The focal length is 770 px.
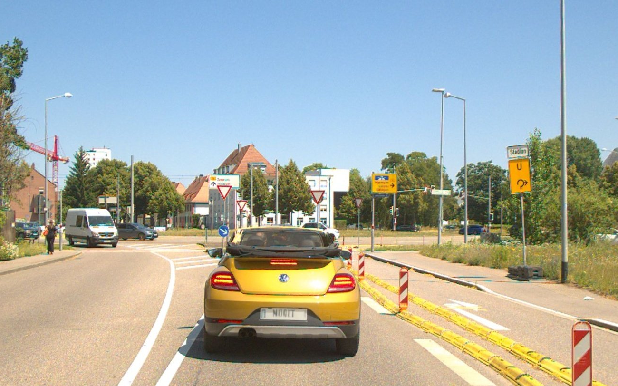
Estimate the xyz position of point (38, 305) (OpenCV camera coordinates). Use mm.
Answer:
(-5246, 2079, 14710)

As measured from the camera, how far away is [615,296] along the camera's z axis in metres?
16.6

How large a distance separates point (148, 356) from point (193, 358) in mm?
606

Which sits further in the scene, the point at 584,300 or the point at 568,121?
the point at 568,121

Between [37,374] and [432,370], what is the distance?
4088 millimetres

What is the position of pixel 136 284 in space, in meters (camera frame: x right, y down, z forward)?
(-4.41, 2.22, 19.41)

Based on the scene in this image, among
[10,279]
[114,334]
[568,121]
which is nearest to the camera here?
[114,334]

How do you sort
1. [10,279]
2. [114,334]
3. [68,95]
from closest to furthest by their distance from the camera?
[114,334] → [10,279] → [68,95]

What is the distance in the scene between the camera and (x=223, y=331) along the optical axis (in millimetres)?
8046

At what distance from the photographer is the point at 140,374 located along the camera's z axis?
7703 mm

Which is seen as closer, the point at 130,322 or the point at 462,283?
the point at 130,322

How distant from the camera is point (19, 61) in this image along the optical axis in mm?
40985

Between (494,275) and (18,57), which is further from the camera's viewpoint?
(18,57)

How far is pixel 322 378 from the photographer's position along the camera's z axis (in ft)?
24.4

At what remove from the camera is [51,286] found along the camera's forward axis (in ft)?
62.4

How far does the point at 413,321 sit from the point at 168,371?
17.5ft

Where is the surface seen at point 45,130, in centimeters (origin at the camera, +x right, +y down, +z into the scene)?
(-1792, -409, 5188)

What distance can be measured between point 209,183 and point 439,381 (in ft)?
123

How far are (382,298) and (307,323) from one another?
7.37 meters

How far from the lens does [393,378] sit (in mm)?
7537

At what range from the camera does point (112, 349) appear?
9.12m

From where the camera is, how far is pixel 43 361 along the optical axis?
27.8ft

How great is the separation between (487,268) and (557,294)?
789 centimetres
